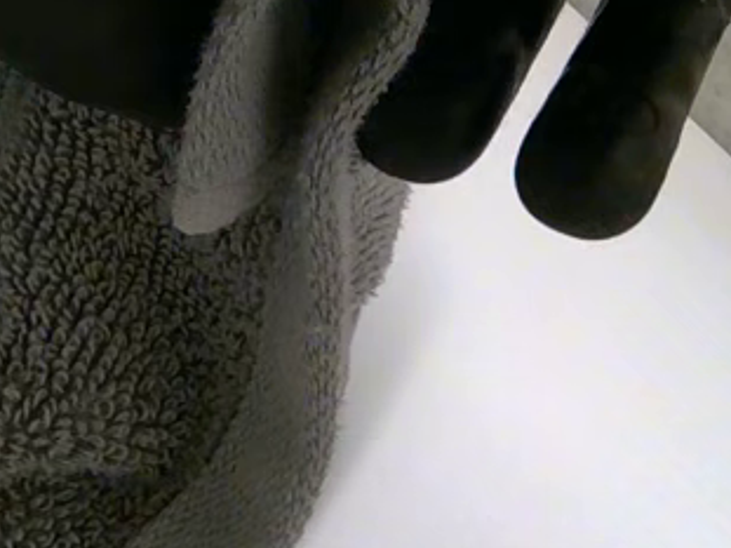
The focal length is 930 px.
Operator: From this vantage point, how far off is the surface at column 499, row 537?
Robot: Its depth is about 0.233 m.
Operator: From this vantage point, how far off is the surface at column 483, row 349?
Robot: Its depth is about 0.282 m.
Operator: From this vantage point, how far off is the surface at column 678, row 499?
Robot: Its depth is about 0.296 m.
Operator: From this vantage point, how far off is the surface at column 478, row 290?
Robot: Its depth is about 0.304 m.
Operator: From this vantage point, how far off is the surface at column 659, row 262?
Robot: Its depth is about 0.417 m.
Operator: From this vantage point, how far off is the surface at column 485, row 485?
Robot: Its depth is about 0.243 m.
